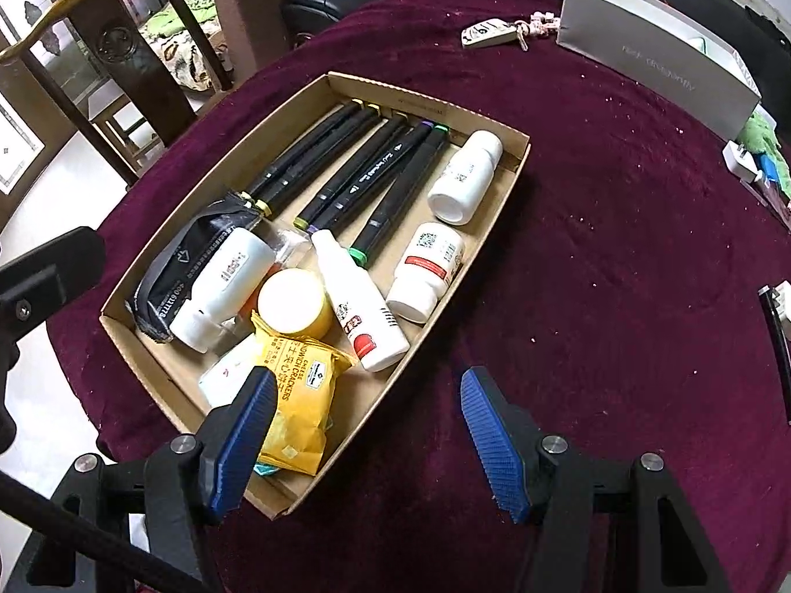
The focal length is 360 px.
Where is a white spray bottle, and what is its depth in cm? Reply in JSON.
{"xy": [356, 304], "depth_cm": 20.5}
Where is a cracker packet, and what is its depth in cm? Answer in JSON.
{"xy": [298, 396], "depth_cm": 17.7}
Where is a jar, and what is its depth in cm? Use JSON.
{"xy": [293, 304], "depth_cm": 20.2}
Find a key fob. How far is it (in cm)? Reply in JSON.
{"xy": [490, 32], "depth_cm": 34.6}
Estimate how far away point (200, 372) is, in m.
0.23
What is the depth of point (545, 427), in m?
0.19
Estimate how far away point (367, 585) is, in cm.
16.2
